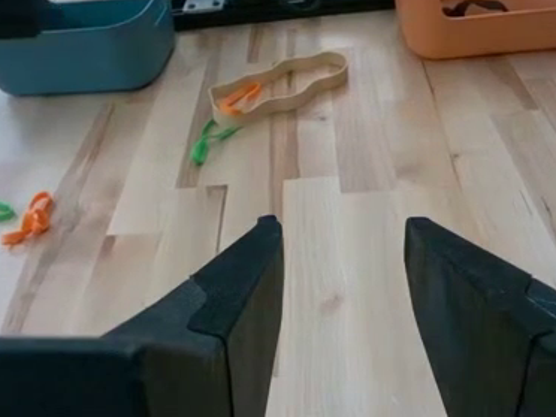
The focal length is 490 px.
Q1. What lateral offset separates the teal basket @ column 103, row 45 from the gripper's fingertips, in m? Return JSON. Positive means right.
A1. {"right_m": -0.198}

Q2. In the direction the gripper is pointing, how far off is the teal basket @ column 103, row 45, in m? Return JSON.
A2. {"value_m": 0.364}

